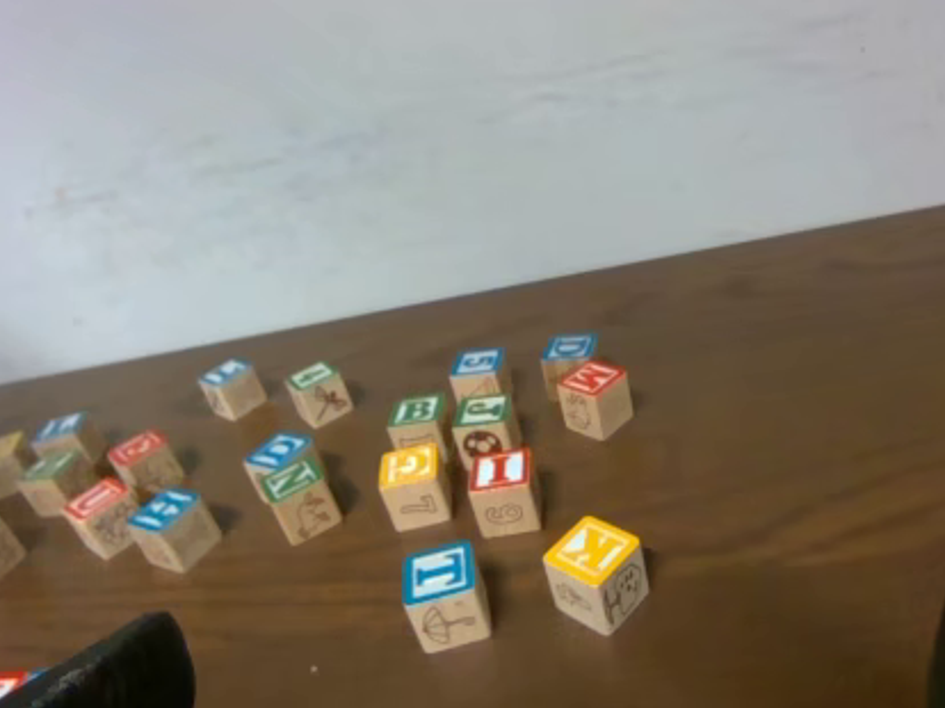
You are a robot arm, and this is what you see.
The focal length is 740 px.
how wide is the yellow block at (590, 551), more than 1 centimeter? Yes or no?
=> Yes.
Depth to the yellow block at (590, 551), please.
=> The yellow block at (590, 551) is at a depth of 30.3 centimeters.
